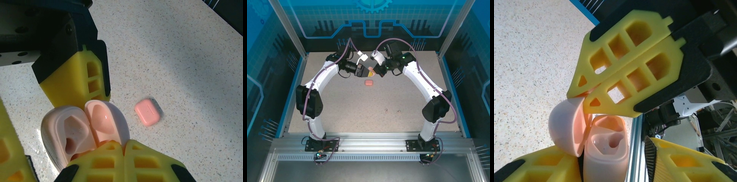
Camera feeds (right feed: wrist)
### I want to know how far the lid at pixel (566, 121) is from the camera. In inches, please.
2.4

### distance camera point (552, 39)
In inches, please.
16.7

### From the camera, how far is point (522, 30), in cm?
37.0

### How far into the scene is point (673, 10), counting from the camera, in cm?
6.5

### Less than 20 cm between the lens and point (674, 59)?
yes

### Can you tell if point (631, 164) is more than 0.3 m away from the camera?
yes

